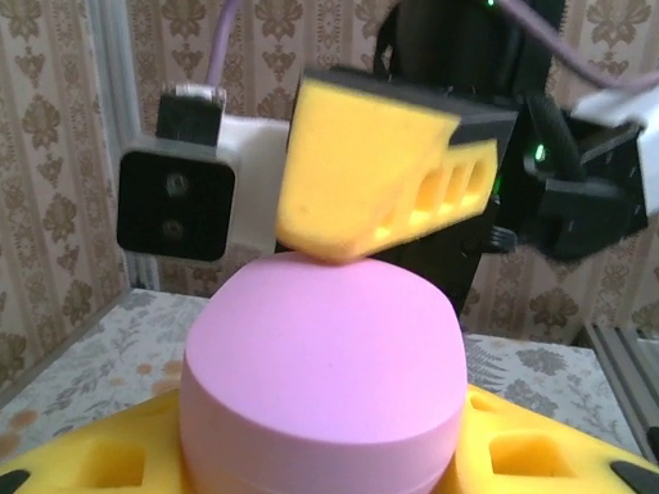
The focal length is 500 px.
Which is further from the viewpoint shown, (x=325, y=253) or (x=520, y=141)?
(x=520, y=141)

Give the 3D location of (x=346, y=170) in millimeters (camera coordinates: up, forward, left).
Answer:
(14, 90, -3)

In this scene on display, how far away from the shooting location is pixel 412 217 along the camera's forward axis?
0.100 metres

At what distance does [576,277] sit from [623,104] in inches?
20.60

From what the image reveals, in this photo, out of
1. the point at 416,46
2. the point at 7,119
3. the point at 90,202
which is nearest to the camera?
the point at 416,46

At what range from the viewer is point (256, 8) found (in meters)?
0.671

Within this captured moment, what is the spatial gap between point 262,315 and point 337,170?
0.034m

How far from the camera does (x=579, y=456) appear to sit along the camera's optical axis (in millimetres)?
66

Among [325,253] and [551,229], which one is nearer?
[325,253]

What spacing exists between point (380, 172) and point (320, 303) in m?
0.030

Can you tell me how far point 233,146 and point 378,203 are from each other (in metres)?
0.107

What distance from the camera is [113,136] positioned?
76.3 centimetres

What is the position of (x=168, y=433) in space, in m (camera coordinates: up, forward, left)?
(-0.026, 0.069, 0.022)

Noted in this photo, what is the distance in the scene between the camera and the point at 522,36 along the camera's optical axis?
0.702 feet

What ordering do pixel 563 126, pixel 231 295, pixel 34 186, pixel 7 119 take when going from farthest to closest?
pixel 34 186, pixel 7 119, pixel 563 126, pixel 231 295

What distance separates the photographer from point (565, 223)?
0.234 meters

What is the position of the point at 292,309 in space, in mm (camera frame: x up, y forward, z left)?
(-9, 69, 5)

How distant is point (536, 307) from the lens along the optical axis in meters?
0.766

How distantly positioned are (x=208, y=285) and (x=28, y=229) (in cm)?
31.8

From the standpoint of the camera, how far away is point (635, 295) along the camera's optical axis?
0.729m

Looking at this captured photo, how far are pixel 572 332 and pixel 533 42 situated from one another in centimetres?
65.6

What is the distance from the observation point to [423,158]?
0.091 m

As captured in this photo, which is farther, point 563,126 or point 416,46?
point 563,126
